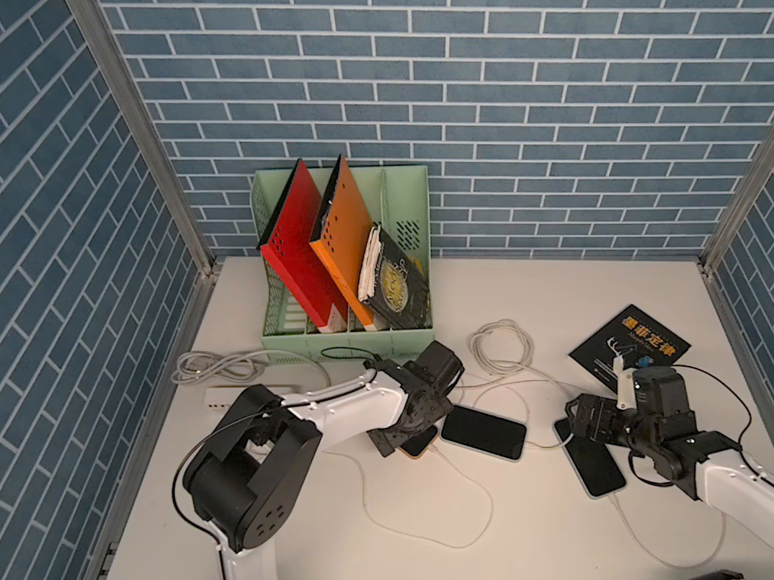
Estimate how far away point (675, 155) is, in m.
1.06
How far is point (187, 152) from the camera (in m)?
1.05
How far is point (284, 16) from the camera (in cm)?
85.4
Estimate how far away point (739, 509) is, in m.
0.56
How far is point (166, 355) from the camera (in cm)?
111.5
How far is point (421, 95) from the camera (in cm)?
95.6
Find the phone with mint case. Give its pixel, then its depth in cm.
(495, 433), 95.1 cm
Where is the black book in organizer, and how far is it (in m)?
(393, 282), 0.985 m
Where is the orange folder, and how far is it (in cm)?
(343, 228), 95.7 cm
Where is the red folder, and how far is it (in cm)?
(285, 239), 86.4 cm
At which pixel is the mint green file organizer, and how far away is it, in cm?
(397, 199), 106.8 cm
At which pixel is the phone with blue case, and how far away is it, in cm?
(593, 463), 91.6 cm
